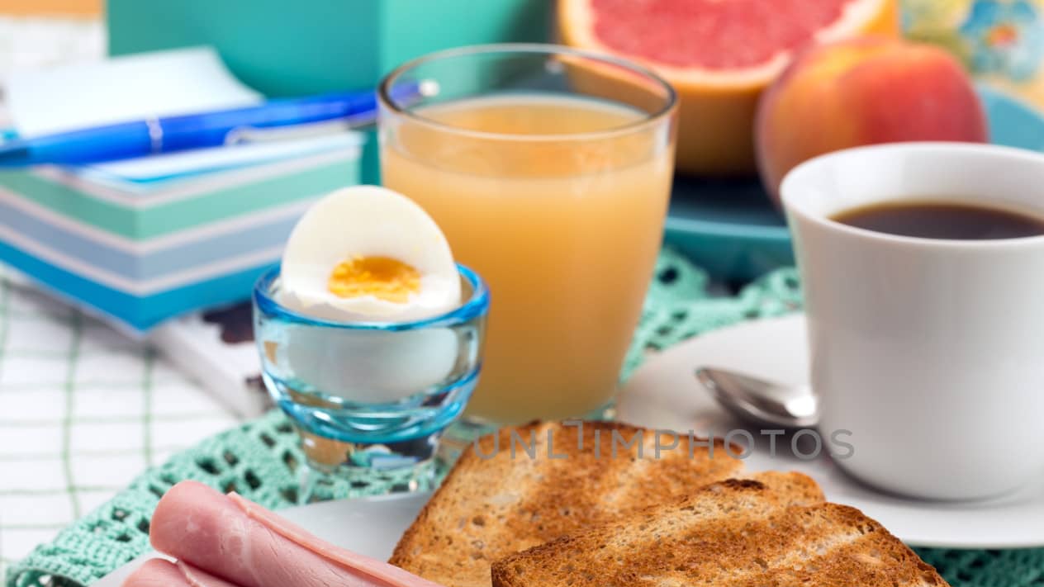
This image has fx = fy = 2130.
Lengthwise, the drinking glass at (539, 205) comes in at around 9.9 centimetres.
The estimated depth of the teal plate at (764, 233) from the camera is 65.3 centimetres.
